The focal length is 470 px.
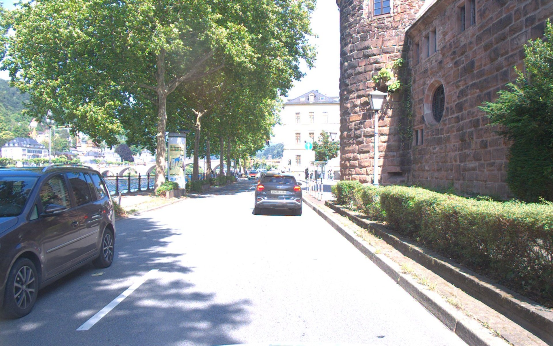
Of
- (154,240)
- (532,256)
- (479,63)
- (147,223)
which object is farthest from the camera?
(479,63)

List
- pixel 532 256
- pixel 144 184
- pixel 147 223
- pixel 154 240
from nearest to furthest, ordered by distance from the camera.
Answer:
pixel 532 256 < pixel 154 240 < pixel 147 223 < pixel 144 184

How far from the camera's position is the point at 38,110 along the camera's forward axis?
31.2m

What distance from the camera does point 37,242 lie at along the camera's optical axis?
17.5 feet

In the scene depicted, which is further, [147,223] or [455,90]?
[455,90]

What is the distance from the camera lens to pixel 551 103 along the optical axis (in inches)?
387

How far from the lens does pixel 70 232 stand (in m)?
6.26

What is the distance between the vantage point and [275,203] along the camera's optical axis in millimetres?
16552

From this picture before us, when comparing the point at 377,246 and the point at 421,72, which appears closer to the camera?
the point at 377,246

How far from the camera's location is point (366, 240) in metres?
9.83

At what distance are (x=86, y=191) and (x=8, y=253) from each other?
254cm

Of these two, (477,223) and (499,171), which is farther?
(499,171)

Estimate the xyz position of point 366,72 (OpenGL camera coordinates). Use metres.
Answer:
(4.92, 5.35, -26.67)

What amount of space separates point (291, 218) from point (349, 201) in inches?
97.4

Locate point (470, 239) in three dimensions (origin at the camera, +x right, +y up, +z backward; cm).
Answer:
(247, -86, -606)

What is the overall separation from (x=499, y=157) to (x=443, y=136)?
519 centimetres

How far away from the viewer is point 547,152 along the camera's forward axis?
10.6 metres

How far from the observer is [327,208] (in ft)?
60.2

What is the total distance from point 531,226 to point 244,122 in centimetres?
6044

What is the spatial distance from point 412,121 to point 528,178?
14.5 m

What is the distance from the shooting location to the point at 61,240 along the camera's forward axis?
5.82 m

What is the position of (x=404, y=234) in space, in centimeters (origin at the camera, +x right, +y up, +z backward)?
(247, -123, -927)

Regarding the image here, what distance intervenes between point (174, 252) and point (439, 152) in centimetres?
1590
